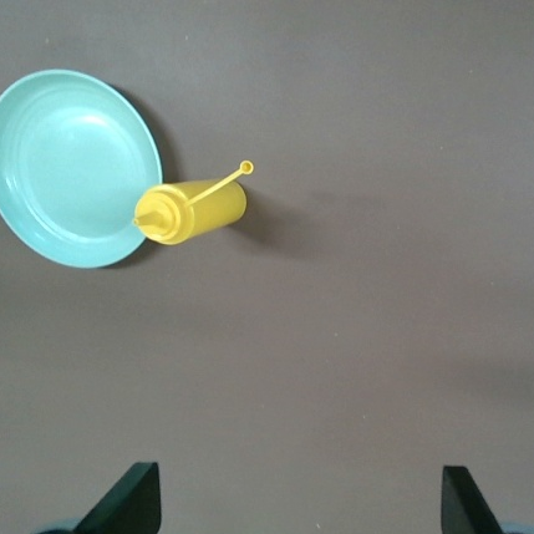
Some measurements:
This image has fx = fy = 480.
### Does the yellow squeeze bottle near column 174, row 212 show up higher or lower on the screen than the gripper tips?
higher

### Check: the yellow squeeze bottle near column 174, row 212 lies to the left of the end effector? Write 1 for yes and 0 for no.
1

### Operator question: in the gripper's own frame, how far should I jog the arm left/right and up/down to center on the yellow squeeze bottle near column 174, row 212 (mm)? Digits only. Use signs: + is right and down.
(-111, -103)

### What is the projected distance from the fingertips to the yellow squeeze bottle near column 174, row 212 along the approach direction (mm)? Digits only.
218

